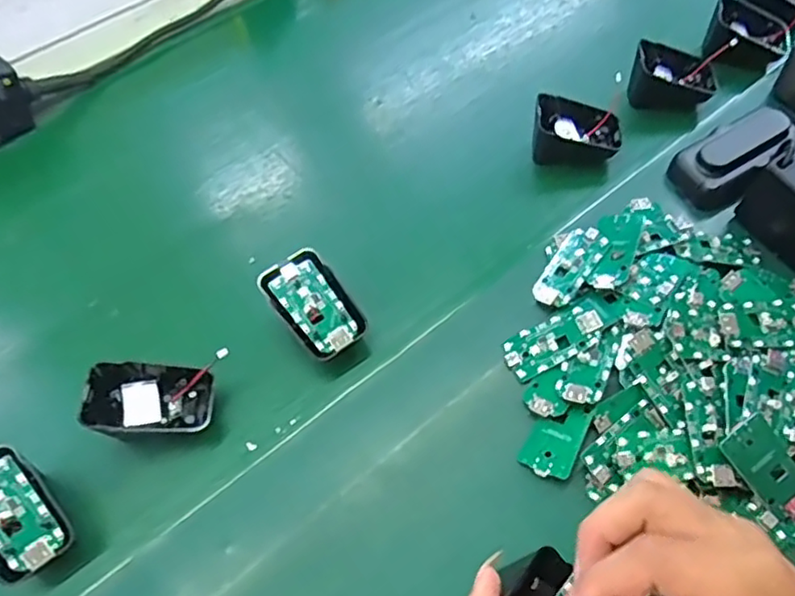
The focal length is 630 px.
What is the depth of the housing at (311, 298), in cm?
41.0
